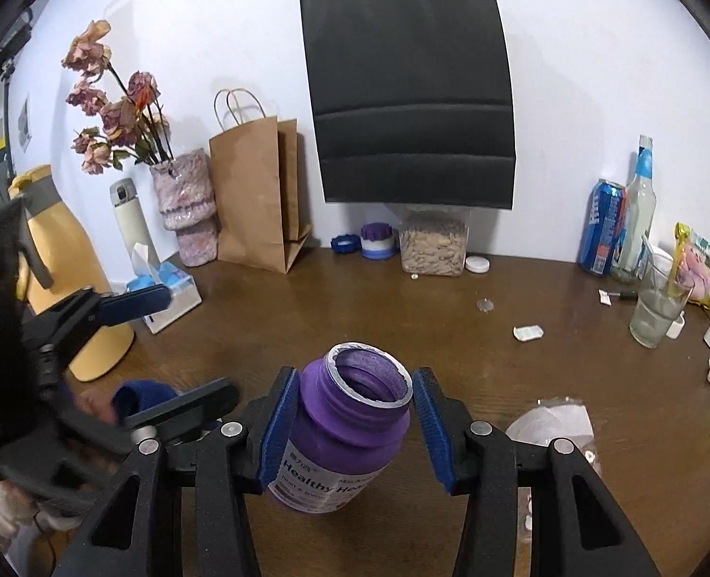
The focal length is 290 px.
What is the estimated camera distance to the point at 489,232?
0.468 metres

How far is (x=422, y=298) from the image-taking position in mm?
388

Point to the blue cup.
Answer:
[142, 397]

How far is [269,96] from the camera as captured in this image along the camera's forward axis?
429mm

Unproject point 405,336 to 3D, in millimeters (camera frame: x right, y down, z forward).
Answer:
(58, 54, 329)

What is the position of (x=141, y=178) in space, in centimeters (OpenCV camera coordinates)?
(-47.0, -24.7, 48.3)

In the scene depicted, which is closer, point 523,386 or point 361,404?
point 361,404

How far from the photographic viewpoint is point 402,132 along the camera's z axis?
1.009 ft

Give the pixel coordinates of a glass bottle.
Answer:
(638,211)

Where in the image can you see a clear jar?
[433,245]

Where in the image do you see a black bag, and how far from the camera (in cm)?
(407, 92), 27.9 cm

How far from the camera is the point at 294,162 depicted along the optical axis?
1.465ft

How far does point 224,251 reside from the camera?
1.825 ft

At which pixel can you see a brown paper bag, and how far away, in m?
[256,192], 0.455 m

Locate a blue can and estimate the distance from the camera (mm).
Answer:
[602, 226], 342 mm

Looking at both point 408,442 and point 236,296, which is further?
point 236,296

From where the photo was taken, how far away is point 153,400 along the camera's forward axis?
156mm

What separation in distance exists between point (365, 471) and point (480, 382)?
19.0 centimetres

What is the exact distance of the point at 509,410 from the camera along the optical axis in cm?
22.4

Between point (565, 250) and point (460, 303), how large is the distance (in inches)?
10.64

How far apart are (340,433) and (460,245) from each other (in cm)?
35.3

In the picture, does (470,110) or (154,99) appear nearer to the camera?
(470,110)

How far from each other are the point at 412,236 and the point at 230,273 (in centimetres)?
33.4
